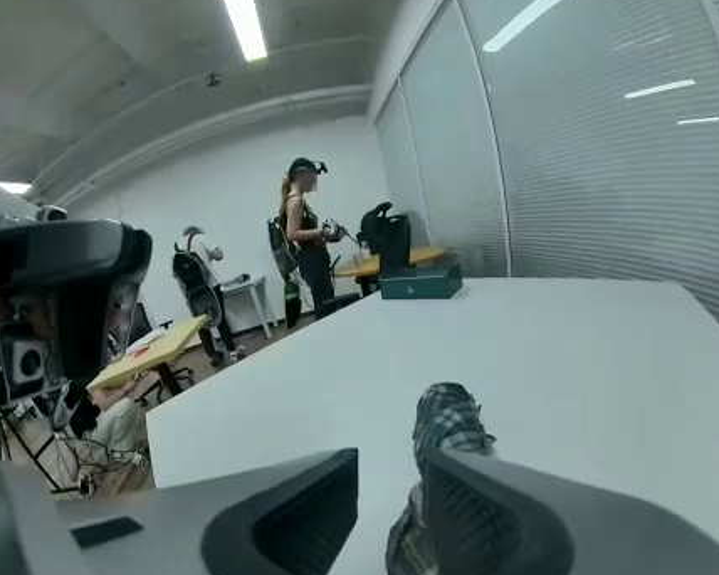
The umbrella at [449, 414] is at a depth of 209 mm.
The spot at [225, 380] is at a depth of 531 mm.
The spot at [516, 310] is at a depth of 513 mm.
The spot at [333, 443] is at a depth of 285 mm.
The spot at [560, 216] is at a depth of 863 mm.
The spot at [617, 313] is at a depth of 368 mm.
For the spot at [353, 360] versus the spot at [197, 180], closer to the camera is the spot at [353, 360].
